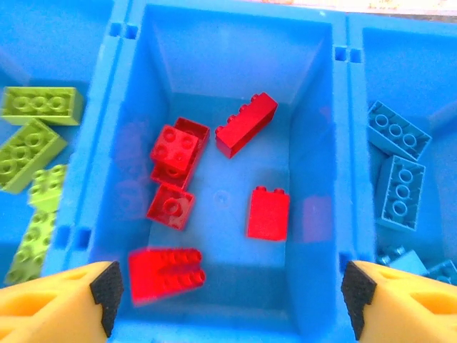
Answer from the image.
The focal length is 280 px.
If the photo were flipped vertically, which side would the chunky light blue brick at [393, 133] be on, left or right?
right
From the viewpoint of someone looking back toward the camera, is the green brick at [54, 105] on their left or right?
right
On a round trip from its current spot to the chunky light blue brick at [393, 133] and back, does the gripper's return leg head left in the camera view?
yes
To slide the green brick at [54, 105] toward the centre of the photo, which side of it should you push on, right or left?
left
